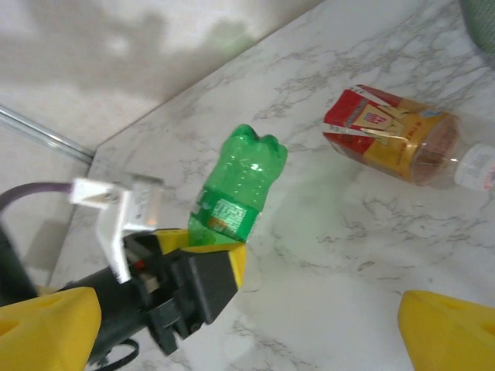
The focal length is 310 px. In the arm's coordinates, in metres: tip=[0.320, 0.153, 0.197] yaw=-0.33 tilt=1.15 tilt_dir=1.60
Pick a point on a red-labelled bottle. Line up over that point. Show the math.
Red-labelled bottle: at (390, 135)
Where the gripper would land: (412, 352)
Offset right in the picture ~ 0.039 m (measured parallel to the ground, though from here the point appears left of the landing spot)
Offset up in the picture ~ 0.137 m
Picture right, in the arm's axes = (cos(yaw), sin(yaw)) = (cos(-0.33), sin(-0.33)) = (0.946, -0.324)
Picture up, in the arm's axes = (-sin(yaw), cos(yaw)) = (0.324, 0.946)
Move = offset right * picture right + offset up * picture up = 0.039 * (0.946, -0.324) + 0.137 * (0.324, 0.946) = (0.081, 0.117) m
New position = tip + move = (0.320, 0.153) + (0.081, 0.117) = (0.401, 0.270) m
Distance to move = sqrt(0.081**2 + 0.117**2) = 0.142 m
Already lined up (within 0.02 m)? 0.142 >= 0.02, so no
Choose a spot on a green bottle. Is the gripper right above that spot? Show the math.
Green bottle: at (236, 189)
Where the gripper would land: (412, 352)
Offset right in the picture ~ -0.081 m
Offset up in the picture ~ 0.119 m
Picture right, in the arm's axes = (cos(yaw), sin(yaw)) = (cos(-0.33), sin(-0.33)) = (0.946, -0.324)
Picture up, in the arm's axes = (-sin(yaw), cos(yaw)) = (0.324, 0.946)
Move = offset right * picture right + offset up * picture up = -0.081 * (0.946, -0.324) + 0.119 * (0.324, 0.946) = (-0.038, 0.139) m
New position = tip + move = (0.320, 0.153) + (-0.038, 0.139) = (0.282, 0.292) m
Distance to move = sqrt((-0.038)**2 + 0.139**2) = 0.144 m
Lined up (within 0.02 m)? 0.144 >= 0.02, so no
